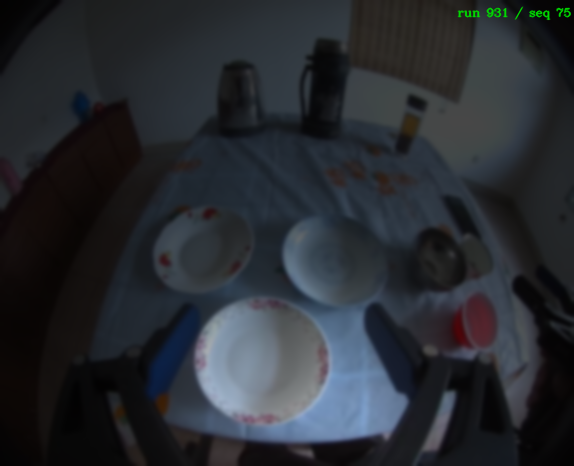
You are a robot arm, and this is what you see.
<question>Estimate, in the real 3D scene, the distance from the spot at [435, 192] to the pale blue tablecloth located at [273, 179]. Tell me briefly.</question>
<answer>About 46.8 cm apart.</answer>
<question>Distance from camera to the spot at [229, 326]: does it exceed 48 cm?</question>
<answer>no</answer>
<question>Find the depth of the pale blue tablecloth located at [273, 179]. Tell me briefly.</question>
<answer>Somewhere near 49.6 cm.</answer>
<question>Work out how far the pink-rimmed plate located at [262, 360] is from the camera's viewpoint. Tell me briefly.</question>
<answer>Estimated at 27.0 cm.</answer>
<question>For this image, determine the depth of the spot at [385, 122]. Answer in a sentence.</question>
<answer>The camera is 165.6 cm from the spot at [385, 122].</answer>
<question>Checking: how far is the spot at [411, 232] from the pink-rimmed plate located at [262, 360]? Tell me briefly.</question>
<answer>About 38.8 cm apart.</answer>
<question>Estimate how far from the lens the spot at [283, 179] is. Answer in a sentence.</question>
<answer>It's about 49.7 cm away.</answer>
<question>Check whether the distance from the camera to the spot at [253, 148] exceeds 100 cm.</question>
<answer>no</answer>
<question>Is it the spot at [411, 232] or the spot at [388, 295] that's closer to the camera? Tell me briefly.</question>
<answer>Looks like the spot at [388, 295].</answer>
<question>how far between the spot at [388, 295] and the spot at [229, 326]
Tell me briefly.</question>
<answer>About 26.0 cm.</answer>
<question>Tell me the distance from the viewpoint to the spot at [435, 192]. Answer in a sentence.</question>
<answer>The depth is 51.0 cm.</answer>
